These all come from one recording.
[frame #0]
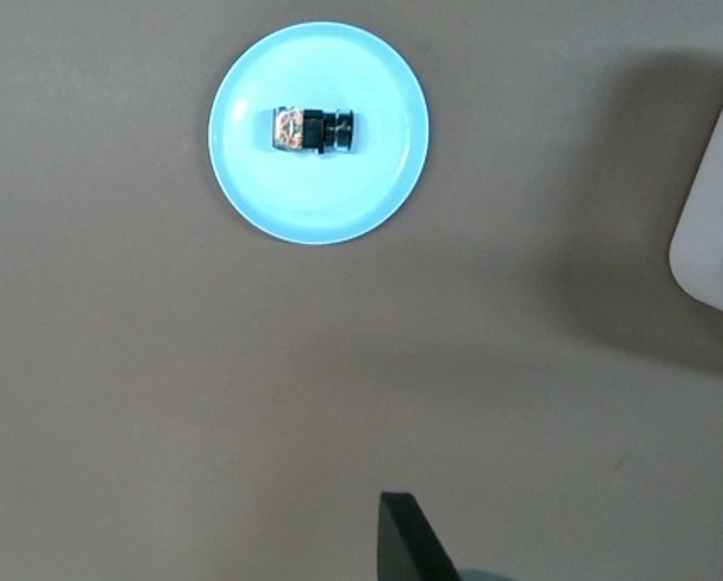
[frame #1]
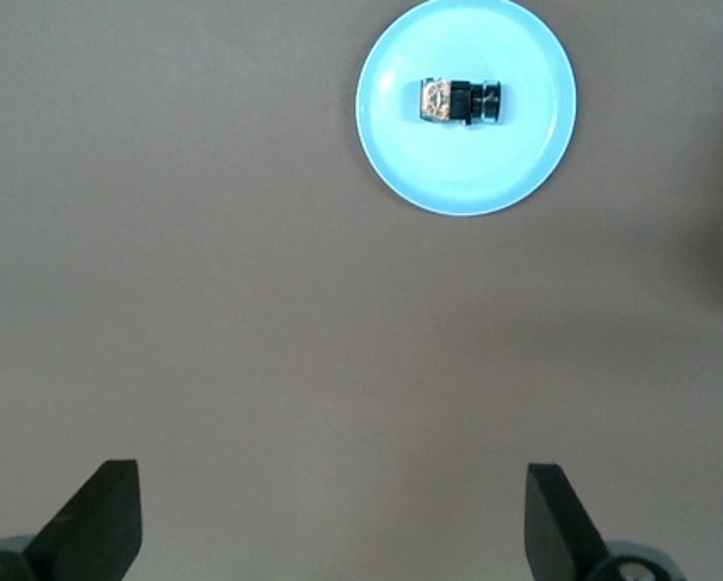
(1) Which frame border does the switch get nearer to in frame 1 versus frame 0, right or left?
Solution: right
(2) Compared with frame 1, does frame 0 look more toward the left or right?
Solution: right
